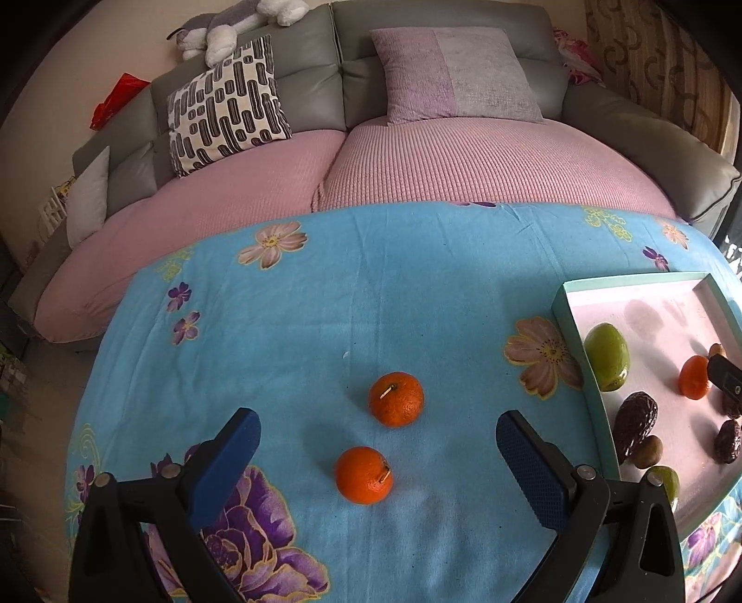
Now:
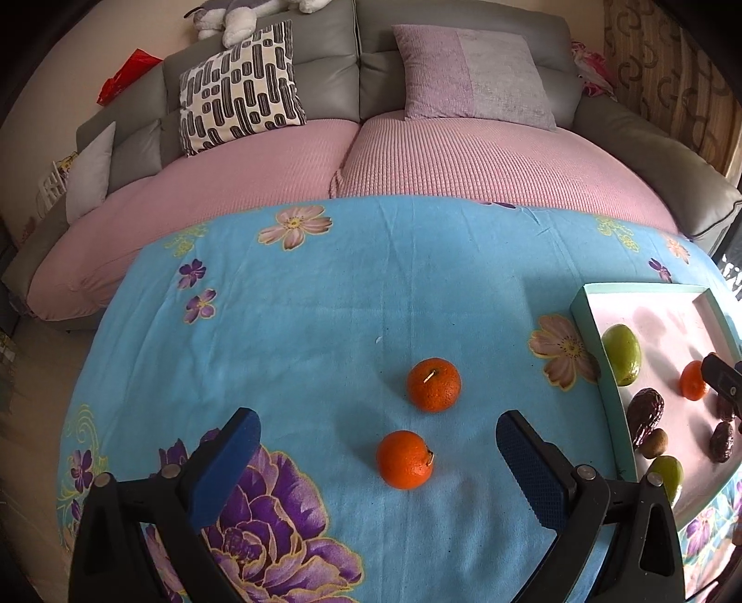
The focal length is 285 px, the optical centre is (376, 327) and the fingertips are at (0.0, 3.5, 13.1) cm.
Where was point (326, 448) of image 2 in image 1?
[294, 463]
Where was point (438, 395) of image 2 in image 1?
[396, 410]
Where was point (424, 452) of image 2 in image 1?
[379, 468]
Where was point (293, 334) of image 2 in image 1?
[266, 352]
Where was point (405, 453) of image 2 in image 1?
[359, 469]
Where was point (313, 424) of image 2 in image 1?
[283, 439]
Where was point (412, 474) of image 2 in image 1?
[367, 490]
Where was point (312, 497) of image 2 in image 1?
[281, 508]
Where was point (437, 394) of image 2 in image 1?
[395, 409]
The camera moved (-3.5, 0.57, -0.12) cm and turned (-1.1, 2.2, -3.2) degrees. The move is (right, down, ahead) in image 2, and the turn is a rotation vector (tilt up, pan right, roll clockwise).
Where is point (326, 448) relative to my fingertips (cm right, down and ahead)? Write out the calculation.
Same point in image 1: (294, 463)
Lens distortion: too large to triangulate
Estimated depth ≈ 17.5 cm
Right of the camera ≈ -3.3 cm
Down from the camera ≈ 8.1 cm
Offset = (right, down, depth) − fingertips = (-3.3, 8.1, 17.5) − (0.0, 3.5, 13.1) = (-3.3, 4.6, 4.4) cm
If I closed now, would that point be between the fingertips? no
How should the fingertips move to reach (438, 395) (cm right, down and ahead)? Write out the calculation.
Same point in image 1: (396, 410)
Lens distortion: small
With the camera's turn undone = (396, 410) rotated by (1.1, -2.2, 3.2) degrees = (380, 405)
Shift in x = 380 − 438 = -58 px
Pixels from centre = 380 − 376 = 4 px
Depth = (focal length × move right − pixels from centre × move ahead) / shift = (285 × (-3.5) − 4 × (-0.12)) / (-58) = (-997.5 − (-0.48)) / (-58) = -997.02 / (-58) = 17.2 cm
Right of the camera ≈ 3.9 cm
Down from the camera ≈ 4.3 cm
Offset = (right, down, depth) − fingertips = (3.9, 4.3, 17.2) − (0.0, 3.5, 13.1) = (3.9, 0.8, 4.1) cm
If I closed now, would that point be between the fingertips? no
